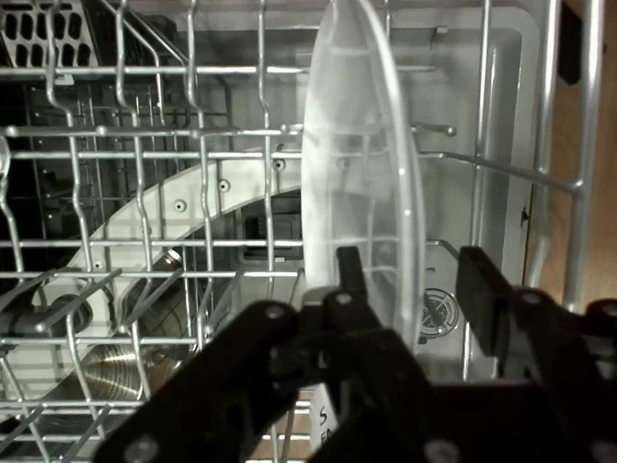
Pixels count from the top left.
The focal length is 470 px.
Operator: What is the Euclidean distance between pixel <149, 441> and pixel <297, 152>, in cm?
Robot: 25 cm
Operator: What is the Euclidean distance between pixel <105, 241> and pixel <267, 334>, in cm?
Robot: 26 cm
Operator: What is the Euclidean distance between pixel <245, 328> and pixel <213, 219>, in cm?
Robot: 25 cm
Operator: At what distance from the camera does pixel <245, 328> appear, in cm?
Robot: 11 cm
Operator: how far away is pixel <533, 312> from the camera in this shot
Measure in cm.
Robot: 12 cm
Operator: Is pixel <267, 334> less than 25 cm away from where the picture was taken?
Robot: yes
